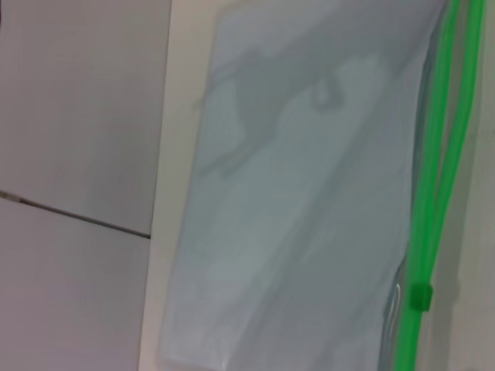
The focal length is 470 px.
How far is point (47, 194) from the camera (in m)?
0.375
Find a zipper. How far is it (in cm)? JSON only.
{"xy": [433, 193], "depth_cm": 26.8}
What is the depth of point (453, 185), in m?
0.262
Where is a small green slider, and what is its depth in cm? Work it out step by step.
Location: (419, 295)
Edge pixels: (421, 282), (421, 311)
Apparent size = 311 − 282 = 29 px
Real size ≈ 1.5 cm
Distance from the camera = focal length × real size / apparent size = 470 × 1.5 / 29 = 24.3 cm
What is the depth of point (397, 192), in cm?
28.4
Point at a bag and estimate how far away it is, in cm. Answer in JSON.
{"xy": [309, 193], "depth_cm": 33.0}
